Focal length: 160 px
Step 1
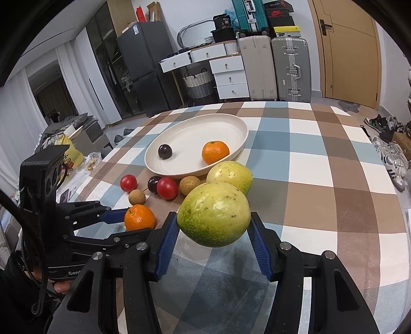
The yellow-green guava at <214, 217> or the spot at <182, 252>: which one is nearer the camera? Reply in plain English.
Between the spot at <182, 252> and the yellow-green guava at <214, 217>, the nearer to the camera turns out to be the yellow-green guava at <214, 217>.
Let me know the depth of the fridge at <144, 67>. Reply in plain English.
The distance from the camera to the fridge at <144, 67> is 174.9 cm.
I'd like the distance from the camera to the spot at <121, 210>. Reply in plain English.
The spot at <121, 210> lies at roughly 17.6 cm from the camera.
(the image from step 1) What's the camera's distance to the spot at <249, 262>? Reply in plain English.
The range from the camera to the spot at <249, 262> is 13.1 cm.
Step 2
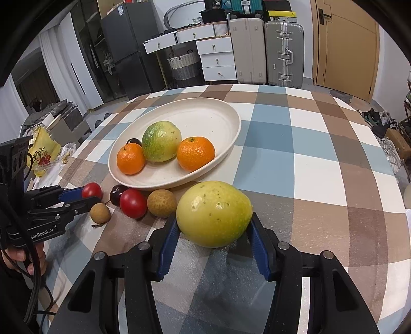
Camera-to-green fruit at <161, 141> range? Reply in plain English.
The estimated depth of the green fruit at <161, 141> from the camera is 16.2 cm.
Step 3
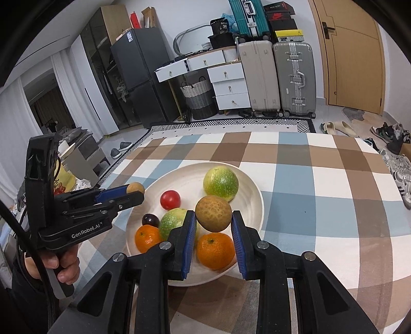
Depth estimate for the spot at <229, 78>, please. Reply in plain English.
From the lens, the spot at <229, 78> is about 140.9 cm away.
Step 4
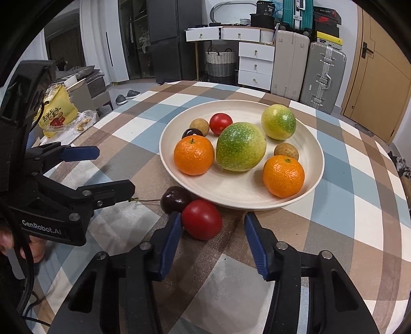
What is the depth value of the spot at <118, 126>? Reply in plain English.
Along the camera's viewing axis, the spot at <118, 126> is 25.8 cm out.
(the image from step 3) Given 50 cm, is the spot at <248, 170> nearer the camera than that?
Yes
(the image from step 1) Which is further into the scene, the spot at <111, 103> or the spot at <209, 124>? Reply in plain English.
Of the spot at <111, 103> and the spot at <209, 124>, the one with the larger depth is the spot at <111, 103>.
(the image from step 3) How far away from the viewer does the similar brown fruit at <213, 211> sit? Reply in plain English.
From the look of it, the similar brown fruit at <213, 211> is 10.1 cm from the camera.
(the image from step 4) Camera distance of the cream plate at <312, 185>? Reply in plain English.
Looking through the camera, the cream plate at <312, 185> is about 12.6 cm away.
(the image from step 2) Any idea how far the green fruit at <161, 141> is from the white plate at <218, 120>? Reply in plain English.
The straight-line distance between the green fruit at <161, 141> and the white plate at <218, 120> is 10.7 cm.
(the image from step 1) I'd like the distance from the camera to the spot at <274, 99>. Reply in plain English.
The spot at <274, 99> lies at roughly 150.9 cm from the camera.
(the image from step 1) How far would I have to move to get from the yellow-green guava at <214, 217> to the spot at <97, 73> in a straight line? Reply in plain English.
The vector from the yellow-green guava at <214, 217> to the spot at <97, 73> has a length of 396.6 cm.
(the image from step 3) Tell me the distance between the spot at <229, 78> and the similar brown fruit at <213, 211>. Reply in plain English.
The estimated distance from the similar brown fruit at <213, 211> to the spot at <229, 78> is 169.5 cm.
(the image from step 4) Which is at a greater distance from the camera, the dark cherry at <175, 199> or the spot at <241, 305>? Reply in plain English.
Ranking the dark cherry at <175, 199> and the spot at <241, 305> by depth, the farther comes out as the dark cherry at <175, 199>.
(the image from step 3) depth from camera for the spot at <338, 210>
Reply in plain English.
Measured from the camera, the spot at <338, 210> is 15.9 cm away.
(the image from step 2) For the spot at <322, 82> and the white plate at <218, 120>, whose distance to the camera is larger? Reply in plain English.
For the spot at <322, 82> versus the white plate at <218, 120>, the deeper object is the spot at <322, 82>.
